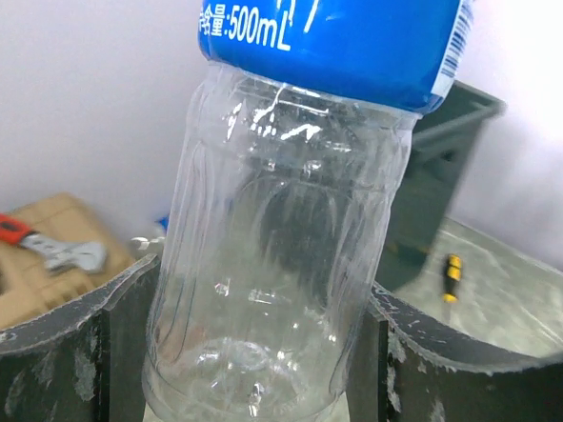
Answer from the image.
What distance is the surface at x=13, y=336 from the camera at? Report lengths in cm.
7.4 cm
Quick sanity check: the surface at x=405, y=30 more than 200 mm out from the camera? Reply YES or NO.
NO
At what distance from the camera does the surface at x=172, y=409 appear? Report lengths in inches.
4.1 in
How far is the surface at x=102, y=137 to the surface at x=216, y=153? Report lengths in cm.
67.7 cm
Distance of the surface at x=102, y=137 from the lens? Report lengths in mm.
691 mm
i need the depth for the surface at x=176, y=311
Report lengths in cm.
10.3 cm
